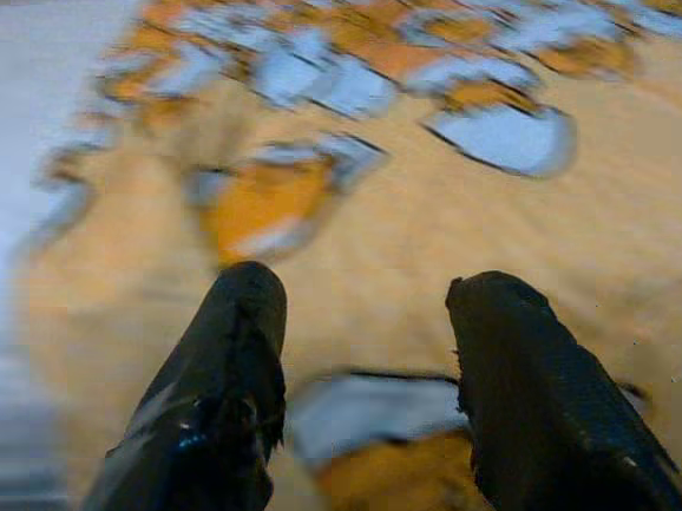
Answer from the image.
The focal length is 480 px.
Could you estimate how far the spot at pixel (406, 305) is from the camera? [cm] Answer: 32 cm
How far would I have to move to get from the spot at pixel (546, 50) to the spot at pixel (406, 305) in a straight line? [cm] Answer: 43 cm
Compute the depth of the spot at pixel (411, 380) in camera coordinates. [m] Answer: 0.33 m
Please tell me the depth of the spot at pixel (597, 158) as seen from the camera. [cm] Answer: 40 cm
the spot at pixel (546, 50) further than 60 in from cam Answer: No
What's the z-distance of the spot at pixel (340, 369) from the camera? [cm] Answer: 32 cm
